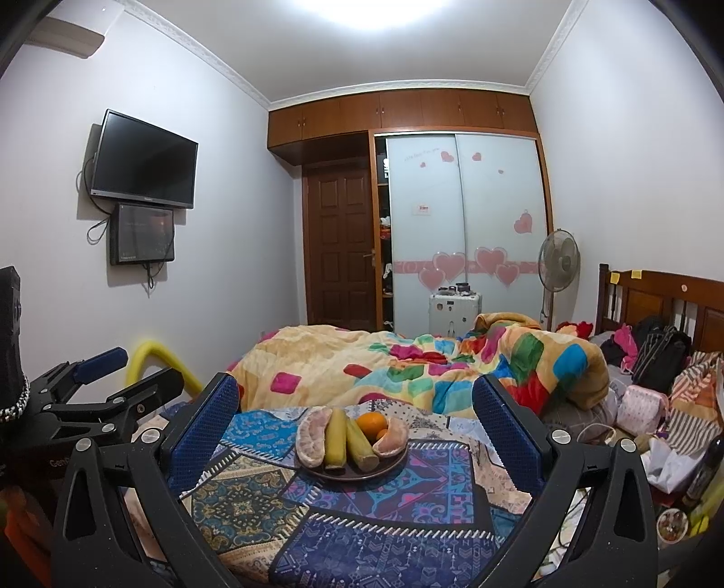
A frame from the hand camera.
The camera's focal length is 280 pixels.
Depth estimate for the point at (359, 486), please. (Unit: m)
Around 0.36 meters.

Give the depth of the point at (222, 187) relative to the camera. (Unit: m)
Around 1.80 meters.

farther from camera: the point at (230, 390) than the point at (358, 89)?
No.

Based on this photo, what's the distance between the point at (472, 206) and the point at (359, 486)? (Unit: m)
Around 2.22 meters.

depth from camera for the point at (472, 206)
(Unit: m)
Around 2.06 meters.

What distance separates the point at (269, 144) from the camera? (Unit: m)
Around 2.37 meters.

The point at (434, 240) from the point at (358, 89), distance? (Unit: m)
Around 1.59 meters.

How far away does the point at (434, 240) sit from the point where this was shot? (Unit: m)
Around 2.19 meters.

